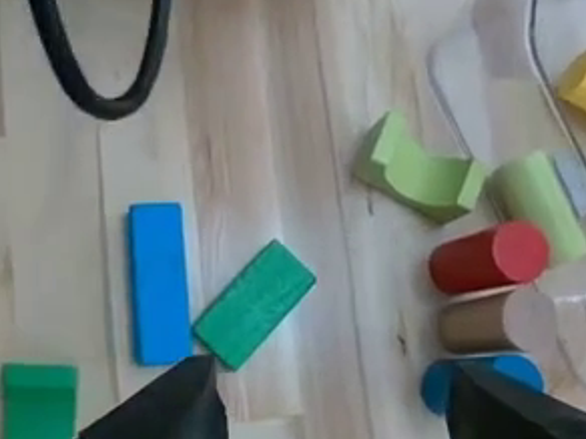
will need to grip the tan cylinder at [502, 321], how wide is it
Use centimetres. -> ~2.5 cm
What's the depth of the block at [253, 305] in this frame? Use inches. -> ~12.1 in
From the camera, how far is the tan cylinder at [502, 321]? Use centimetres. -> ~28.7 cm
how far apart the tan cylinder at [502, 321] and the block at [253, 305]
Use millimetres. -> ~113 mm
